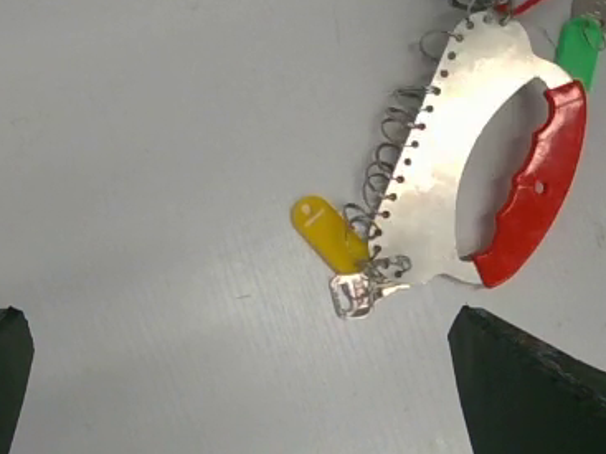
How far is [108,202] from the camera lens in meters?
0.373

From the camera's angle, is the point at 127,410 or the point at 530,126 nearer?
the point at 127,410

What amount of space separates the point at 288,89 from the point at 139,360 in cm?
16.6

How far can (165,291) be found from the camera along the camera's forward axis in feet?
1.218

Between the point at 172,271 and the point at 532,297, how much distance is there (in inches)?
7.73

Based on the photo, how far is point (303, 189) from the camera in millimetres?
389

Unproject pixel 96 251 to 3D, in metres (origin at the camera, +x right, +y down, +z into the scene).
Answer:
(-0.109, 0.013, 0.369)

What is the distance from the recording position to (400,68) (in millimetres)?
407

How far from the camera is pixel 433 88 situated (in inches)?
15.27

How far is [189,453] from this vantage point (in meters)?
0.362

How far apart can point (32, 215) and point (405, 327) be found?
20.6 centimetres

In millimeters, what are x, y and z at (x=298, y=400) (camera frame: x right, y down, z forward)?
(-3, 91, 374)

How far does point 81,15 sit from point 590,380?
13.86 inches

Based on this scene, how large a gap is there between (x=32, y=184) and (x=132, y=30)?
3.94 inches

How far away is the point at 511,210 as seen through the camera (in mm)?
389

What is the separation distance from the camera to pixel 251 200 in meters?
0.384

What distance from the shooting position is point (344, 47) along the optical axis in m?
0.404

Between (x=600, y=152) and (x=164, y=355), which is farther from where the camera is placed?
(x=600, y=152)

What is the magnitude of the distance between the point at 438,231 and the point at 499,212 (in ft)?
0.111

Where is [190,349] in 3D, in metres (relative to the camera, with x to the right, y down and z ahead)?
(-0.059, 0.064, 0.369)
